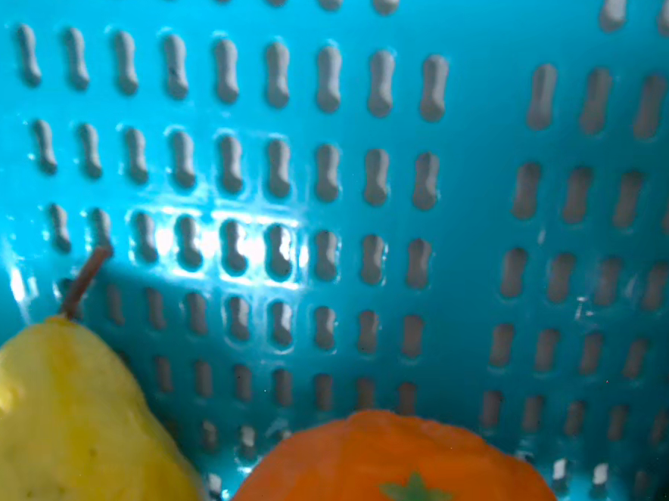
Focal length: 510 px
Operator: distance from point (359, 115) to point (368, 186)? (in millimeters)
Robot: 12
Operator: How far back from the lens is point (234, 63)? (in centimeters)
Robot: 9.3
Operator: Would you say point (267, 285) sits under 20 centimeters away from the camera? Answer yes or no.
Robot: yes
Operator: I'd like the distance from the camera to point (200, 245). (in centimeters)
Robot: 10.4
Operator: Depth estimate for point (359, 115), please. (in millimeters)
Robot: 90
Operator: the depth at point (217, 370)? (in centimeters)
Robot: 11.3
